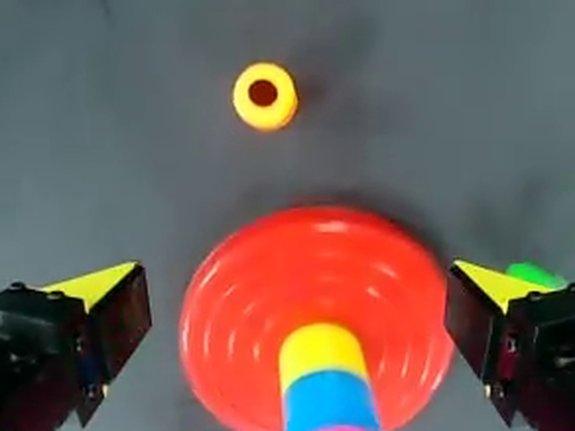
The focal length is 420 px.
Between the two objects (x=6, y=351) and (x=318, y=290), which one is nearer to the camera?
(x=6, y=351)

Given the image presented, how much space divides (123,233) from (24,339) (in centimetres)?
19.3

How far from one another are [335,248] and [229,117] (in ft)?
0.311

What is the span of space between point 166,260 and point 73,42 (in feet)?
0.494

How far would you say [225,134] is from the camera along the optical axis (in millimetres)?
234

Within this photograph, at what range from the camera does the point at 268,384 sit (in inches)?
9.40

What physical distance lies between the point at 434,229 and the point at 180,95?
171mm

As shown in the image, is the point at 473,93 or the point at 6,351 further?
the point at 473,93

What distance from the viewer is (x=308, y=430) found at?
0.506 ft

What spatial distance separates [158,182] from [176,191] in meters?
0.012

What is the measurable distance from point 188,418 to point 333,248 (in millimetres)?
177

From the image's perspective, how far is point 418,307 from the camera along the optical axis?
229 mm

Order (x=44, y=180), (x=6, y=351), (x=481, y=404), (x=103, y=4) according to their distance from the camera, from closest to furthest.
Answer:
(x=6, y=351) < (x=103, y=4) < (x=44, y=180) < (x=481, y=404)

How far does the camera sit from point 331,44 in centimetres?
22.1

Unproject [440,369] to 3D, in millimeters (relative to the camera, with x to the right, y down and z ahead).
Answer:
(93, 102, 241)

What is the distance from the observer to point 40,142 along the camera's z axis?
0.239m

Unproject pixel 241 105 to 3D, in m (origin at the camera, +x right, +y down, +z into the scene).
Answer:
(-0.021, -0.049, 0.184)

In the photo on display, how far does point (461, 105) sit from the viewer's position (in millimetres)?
226

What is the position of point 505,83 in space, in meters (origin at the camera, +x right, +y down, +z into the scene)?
(0.134, -0.076, 0.221)

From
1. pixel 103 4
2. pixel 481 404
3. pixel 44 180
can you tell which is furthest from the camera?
pixel 481 404

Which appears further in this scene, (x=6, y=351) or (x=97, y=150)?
(x=97, y=150)

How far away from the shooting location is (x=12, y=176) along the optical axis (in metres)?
0.245

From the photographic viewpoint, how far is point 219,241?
248 mm
